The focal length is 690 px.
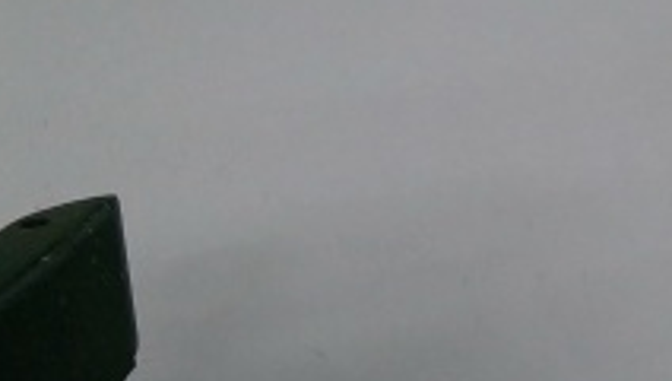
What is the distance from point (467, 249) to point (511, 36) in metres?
0.07

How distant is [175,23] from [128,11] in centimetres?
1.3

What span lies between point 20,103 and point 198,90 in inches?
1.55

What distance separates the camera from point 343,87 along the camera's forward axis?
0.587 feet

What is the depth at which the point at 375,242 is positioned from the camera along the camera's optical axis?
15.3 cm

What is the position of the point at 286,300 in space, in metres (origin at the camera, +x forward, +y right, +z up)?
(0.145, -0.010, -0.023)

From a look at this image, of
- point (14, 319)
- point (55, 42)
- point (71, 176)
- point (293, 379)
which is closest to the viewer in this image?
point (14, 319)

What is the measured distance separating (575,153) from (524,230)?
0.095 ft

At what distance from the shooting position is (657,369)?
0.460 ft

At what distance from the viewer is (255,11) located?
192 mm

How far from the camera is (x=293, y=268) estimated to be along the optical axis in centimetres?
14.9

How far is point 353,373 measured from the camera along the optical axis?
0.14 m

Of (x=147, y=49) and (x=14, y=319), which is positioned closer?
(x=14, y=319)

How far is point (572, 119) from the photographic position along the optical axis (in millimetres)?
179

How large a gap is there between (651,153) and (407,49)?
7.1cm

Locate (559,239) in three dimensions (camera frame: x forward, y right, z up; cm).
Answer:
(15.7, 5.3, -1.2)

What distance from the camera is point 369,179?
16.3 cm

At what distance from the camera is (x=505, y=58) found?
0.620ft

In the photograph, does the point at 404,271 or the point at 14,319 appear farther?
the point at 404,271

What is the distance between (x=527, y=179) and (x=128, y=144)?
95mm

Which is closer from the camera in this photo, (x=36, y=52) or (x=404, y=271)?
(x=404, y=271)

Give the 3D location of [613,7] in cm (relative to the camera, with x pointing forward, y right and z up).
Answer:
(20.6, 8.6, 5.6)

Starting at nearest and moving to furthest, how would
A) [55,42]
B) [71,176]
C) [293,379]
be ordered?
[293,379], [71,176], [55,42]
